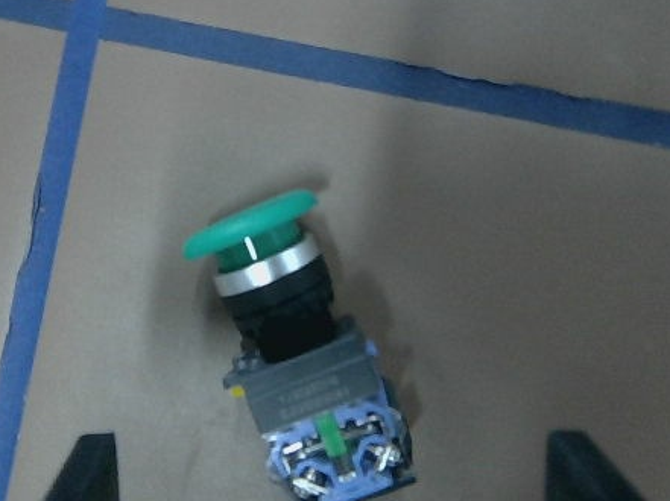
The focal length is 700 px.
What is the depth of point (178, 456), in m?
0.209
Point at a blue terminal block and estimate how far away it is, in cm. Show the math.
Location: (325, 412)
Edges: (226, 387), (362, 332)
Span in pixels = sqrt((362 - 226)**2 + (387 - 332)**2) = 147 px
True span ~ 3.7 cm
Distance from the camera = focal length * true span / span in pixels = 700 * 3.7 / 147 = 17.6 cm
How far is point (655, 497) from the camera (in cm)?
19.4
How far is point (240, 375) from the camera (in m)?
0.180
